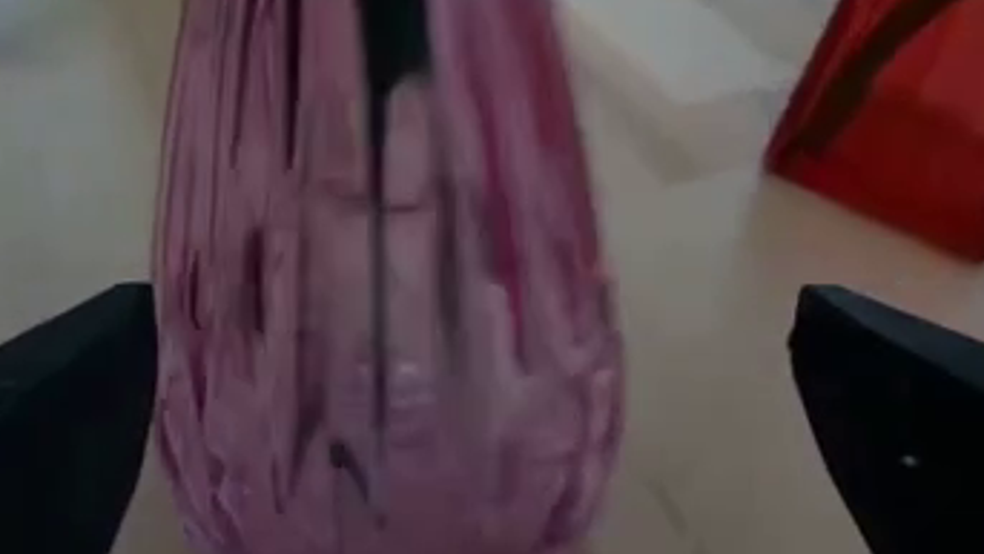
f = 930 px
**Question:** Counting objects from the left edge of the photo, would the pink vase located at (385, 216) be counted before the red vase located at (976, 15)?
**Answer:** Yes

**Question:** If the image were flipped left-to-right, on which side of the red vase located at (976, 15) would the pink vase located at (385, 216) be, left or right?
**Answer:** Right

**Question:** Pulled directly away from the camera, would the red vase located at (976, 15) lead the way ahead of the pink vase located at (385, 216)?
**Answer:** Yes

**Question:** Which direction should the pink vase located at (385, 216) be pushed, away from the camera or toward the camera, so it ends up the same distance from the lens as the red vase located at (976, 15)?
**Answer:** Away from the camera

